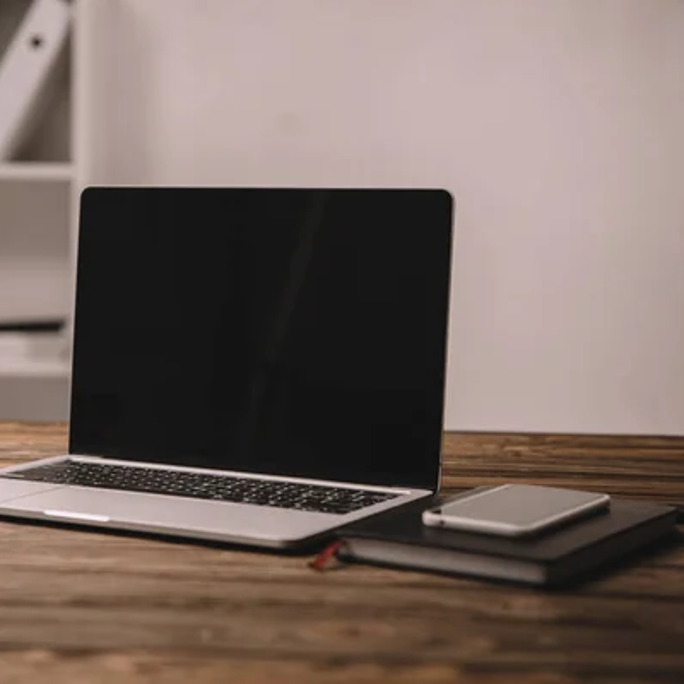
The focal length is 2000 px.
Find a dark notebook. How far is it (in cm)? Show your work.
Pixel: (508, 553)
Opposite edges: (337, 553), (669, 536)
Apparent size = √((669 − 337)² + (553 − 536)²) = 332 px
True size ≈ 21.0 cm
Depth = focal length × true size ÷ apparent size = 2000 × 21.0 ÷ 332 = 126.5 cm
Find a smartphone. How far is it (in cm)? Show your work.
Pixel: (515, 510)
Opposite edges: (423, 518), (609, 501)
Apparent size = √((609 − 423)² + (518 − 501)²) = 187 px
True size ≈ 12.1 cm
Depth = focal length × true size ÷ apparent size = 2000 × 12.1 ÷ 187 = 129.4 cm
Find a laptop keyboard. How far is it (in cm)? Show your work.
Pixel: (206, 488)
Opposite edges: (4, 474), (397, 495)
Apparent size = √((397 − 4)² + (495 − 474)²) = 394 px
True size ≈ 28.9 cm
Depth = focal length × true size ÷ apparent size = 2000 × 28.9 ÷ 394 = 146.7 cm
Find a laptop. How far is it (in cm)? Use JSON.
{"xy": [243, 366], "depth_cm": 154.7}
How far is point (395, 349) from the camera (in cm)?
147.4
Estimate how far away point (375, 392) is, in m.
1.481
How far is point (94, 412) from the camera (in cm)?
160.6
